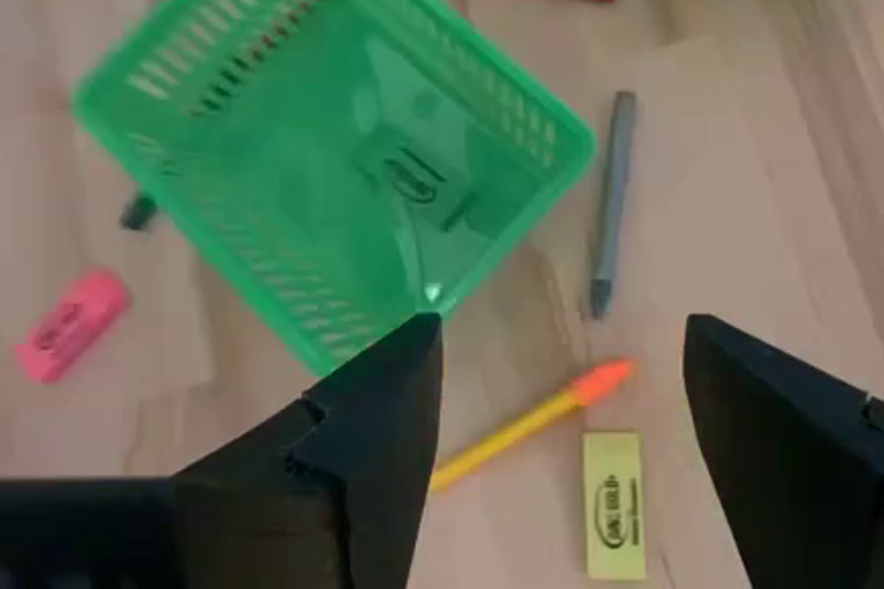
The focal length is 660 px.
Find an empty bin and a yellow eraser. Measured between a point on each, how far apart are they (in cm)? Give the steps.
Empty bin: at (335, 162), depth ~ 27.2 cm
Yellow eraser: at (612, 506), depth ~ 23.4 cm
Offset in the image plane ~ 16.5 cm
Depth offset = 27.2 - 23.4 = 3.8 cm
Distance = sqrt(offset in the image plane**2 + depth offset**2) = sqrt(16.5**2 + 3.8**2) = 16.9 cm
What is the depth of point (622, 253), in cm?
25.3
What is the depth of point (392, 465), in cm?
7.5
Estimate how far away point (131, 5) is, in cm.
29.9
